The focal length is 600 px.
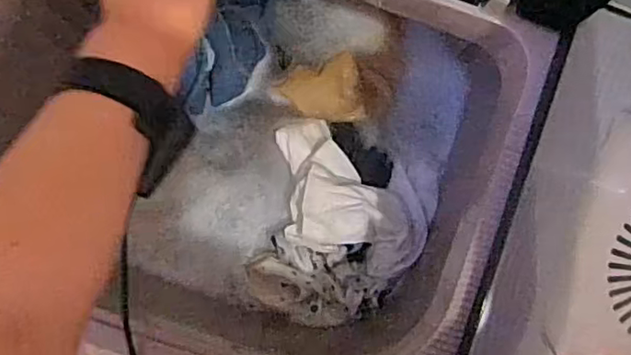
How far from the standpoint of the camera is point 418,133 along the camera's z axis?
0.82 meters

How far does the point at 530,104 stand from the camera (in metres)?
0.52

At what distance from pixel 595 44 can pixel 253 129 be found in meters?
0.45

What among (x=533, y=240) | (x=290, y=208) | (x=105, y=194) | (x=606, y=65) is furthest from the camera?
(x=290, y=208)

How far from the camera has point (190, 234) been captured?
79.9cm

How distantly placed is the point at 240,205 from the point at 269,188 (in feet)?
0.15

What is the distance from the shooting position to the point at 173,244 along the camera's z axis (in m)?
0.80

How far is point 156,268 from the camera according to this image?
78.7 centimetres

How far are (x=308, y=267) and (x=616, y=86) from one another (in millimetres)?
423

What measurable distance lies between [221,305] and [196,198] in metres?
0.14

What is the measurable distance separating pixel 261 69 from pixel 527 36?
398 mm

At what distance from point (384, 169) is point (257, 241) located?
0.20 meters

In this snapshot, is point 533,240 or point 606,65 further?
point 533,240

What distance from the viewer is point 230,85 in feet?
2.65

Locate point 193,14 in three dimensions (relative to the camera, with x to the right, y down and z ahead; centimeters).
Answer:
(-8.5, -11.5, 43.4)

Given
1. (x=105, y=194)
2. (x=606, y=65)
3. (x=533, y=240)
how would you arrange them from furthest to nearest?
(x=533, y=240), (x=606, y=65), (x=105, y=194)

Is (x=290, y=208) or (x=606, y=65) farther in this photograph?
(x=290, y=208)

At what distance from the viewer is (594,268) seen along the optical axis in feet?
1.74

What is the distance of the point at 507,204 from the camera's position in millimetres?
516

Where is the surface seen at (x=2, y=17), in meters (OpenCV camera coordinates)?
(-0.260, -0.133, 0.523)

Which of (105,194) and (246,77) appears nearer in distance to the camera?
(105,194)

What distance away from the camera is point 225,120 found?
811mm

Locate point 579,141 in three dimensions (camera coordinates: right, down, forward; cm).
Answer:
(23.6, -3.3, 52.8)
